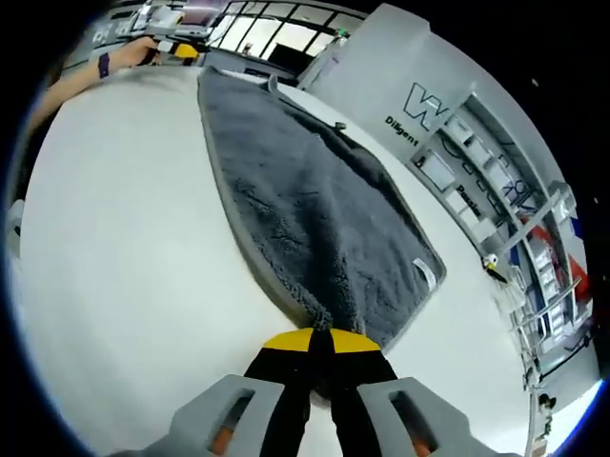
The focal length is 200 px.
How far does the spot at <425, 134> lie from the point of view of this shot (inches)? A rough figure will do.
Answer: 80 inches.
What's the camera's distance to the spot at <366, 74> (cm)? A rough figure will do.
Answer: 193 centimetres.
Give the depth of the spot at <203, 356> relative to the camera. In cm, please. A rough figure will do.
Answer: 8 centimetres.
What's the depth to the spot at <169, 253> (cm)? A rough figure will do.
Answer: 10 centimetres.
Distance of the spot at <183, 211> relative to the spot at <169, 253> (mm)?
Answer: 37 millimetres.
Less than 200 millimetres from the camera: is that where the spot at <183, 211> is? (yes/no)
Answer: Yes.
